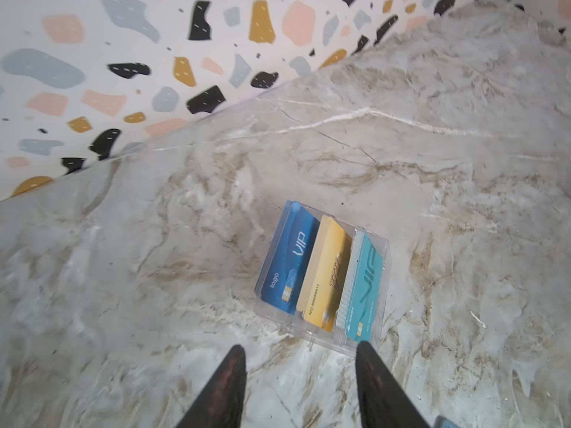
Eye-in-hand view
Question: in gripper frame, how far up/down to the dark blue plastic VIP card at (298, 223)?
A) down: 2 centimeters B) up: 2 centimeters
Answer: A)

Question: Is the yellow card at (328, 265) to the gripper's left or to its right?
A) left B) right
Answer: B)

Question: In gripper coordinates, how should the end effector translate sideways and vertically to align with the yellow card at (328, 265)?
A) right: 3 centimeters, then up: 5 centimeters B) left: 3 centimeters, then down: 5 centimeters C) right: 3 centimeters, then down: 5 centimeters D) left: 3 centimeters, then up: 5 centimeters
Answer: C)

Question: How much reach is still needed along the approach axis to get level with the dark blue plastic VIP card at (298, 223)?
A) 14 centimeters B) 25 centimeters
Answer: A)

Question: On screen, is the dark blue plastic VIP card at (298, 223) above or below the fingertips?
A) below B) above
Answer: B)

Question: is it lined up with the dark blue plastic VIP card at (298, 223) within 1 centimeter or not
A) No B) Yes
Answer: A)

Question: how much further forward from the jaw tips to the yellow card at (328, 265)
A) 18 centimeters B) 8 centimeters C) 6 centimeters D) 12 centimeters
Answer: D)

